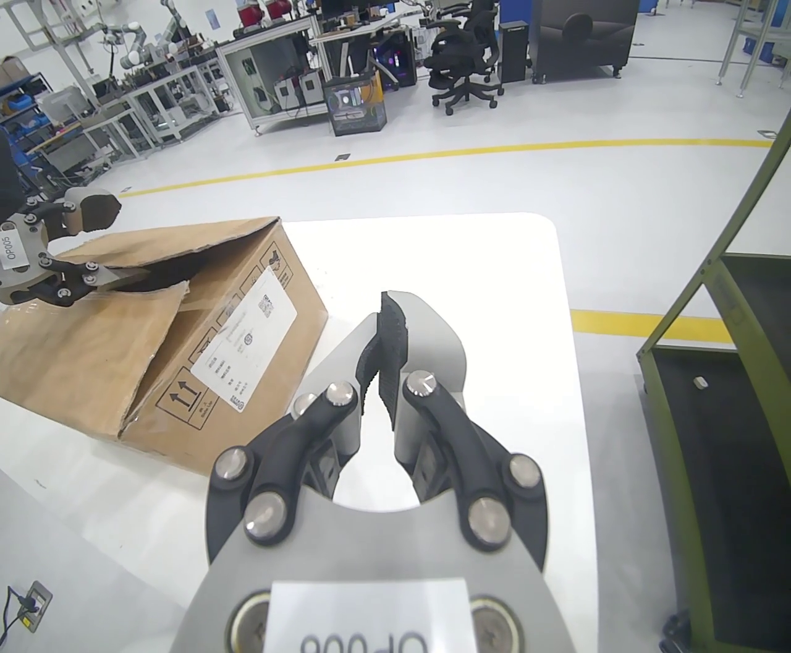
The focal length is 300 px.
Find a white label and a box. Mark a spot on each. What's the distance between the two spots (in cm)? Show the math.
White label: at (237, 357), depth ≈ 27.8 cm
Box: at (127, 368), depth ≈ 21.1 cm
Gap in the image plane ≈ 5.0 cm
Depth gap = 27.8 − 21.1 = 6.7 cm
Straight-line distance = √(gap in the image plane² + depth gap²) = √(5.0² + 6.7²) = 8.4 cm
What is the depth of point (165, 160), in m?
3.449
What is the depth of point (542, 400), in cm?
29.4
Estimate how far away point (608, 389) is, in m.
0.850
